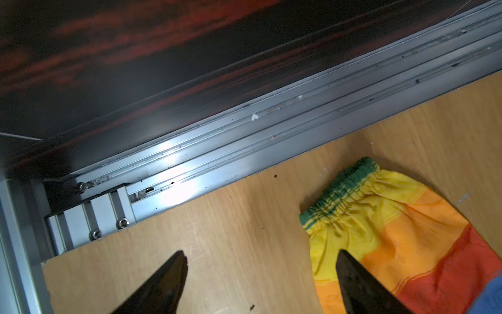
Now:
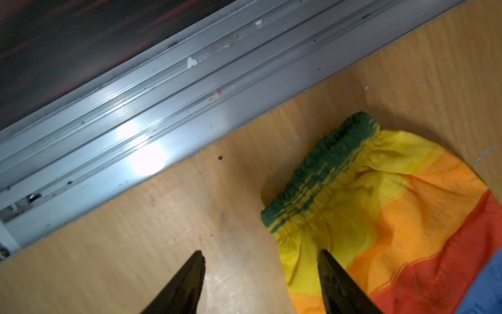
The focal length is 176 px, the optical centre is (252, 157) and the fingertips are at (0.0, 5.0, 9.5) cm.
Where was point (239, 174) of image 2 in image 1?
[286, 189]
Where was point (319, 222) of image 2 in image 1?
[339, 223]
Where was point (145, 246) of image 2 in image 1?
[219, 228]
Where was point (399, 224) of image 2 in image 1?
[399, 240]
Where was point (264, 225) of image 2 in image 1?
[301, 223]
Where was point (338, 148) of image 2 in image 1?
[352, 177]
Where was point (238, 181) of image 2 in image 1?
[284, 193]
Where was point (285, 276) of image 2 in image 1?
[313, 267]
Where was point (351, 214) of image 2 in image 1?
[361, 220]
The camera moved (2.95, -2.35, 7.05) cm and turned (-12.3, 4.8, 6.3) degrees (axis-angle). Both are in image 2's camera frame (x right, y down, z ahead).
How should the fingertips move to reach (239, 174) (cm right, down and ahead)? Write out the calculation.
In image 1: (286, 189)
Lens distortion: small
With the camera's turn undone = (286, 189) rotated by (12.3, -4.8, -6.3) degrees = (272, 148)
Shift in x = 272 − 239 = 33 px
Pixels from centre = 272 − 252 = 20 px
Depth = (focal length × move right − pixels from centre × move ahead) / shift = (176 × 2.95 − 20 × 7.05) / 33 = (519.2 − 141) / 33 = 378.2 / 33 = 11.5 cm
Right of the camera = (x − centre x) × depth / focal length = (239 − 252) × 11.5 / 176 = -0.8 cm
Down from the camera = (y − centre y) × depth / focal length = (174 − 157) × 11.5 / 176 = 1.1 cm
Offset = (right, down, depth) − fingertips = (-0.8, 1.1, 11.5) − (0.0, 5.0, 9.5) = (-0.8, -3.9, 2.0) cm
Is that point where the fingertips would close? no
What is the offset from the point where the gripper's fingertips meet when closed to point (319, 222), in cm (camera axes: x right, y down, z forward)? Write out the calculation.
In image 1: (339, 223)
Lens distortion: small
With the camera's turn undone = (339, 223) rotated by (12.3, -4.8, -6.3) degrees = (322, 173)
Shift in y = 173 − 222 = -49 px
Pixels from centre = 173 − 157 = 16 px
Depth = (focal length × move down − pixels from centre × move ahead) / shift = (176 × (-2.35) − 16 × 7.05) / (-49) = (-413.6 − 112.8) / (-49) = -526.4 / (-49) = 10.7 cm
Right of the camera ≈ 4.1 cm
Down from the camera ≈ 3.8 cm
Offset = (right, down, depth) − fingertips = (4.1, 3.8, 10.7) − (0.0, 5.0, 9.5) = (4.1, -1.2, 1.2) cm
Is that point where the fingertips would close? no
